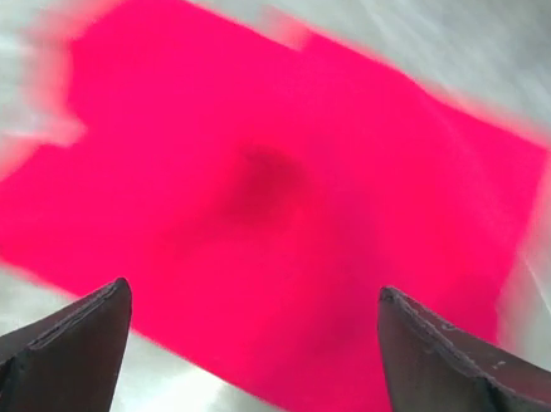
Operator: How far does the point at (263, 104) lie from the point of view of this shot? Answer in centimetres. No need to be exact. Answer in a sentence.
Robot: The point at (263, 104) appears at a camera distance of 38 cm.
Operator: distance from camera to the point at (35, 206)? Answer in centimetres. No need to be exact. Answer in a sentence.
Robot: The depth of the point at (35, 206) is 36 cm.
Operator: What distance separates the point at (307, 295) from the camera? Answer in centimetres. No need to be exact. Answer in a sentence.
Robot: Looking through the camera, the point at (307, 295) is about 33 cm away.
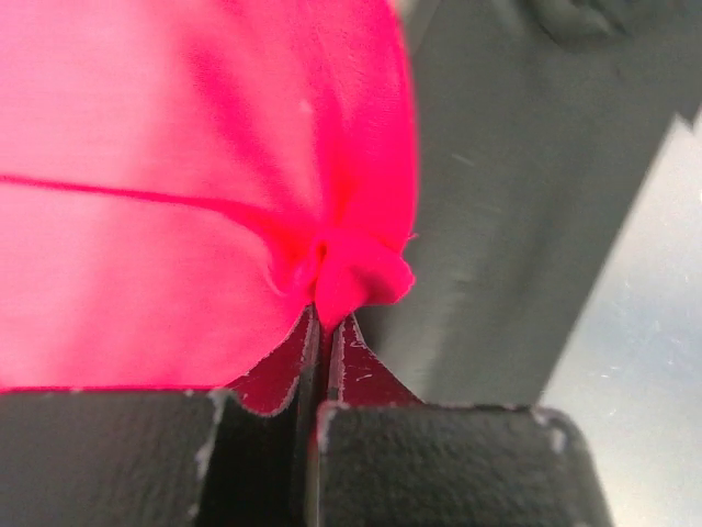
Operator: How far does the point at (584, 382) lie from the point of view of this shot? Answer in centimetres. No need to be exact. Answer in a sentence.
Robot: The point at (584, 382) appears at a camera distance of 19 cm.
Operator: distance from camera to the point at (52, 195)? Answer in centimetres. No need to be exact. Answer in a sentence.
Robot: The depth of the point at (52, 195) is 14 cm.
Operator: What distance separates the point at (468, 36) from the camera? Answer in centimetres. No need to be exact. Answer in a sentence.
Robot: Looking through the camera, the point at (468, 36) is about 16 cm away.
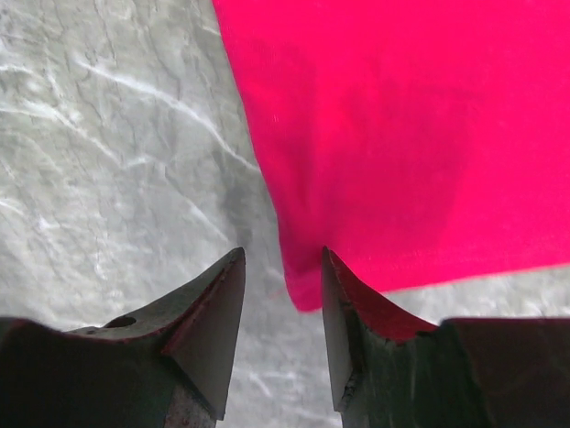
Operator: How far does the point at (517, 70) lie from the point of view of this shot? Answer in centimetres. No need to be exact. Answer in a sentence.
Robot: The point at (517, 70) appears at a camera distance of 11 cm.
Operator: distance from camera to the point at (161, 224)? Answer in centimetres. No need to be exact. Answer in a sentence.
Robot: The depth of the point at (161, 224) is 15 cm.
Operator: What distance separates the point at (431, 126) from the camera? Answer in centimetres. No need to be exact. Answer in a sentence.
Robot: Looking through the camera, the point at (431, 126) is about 12 cm away.
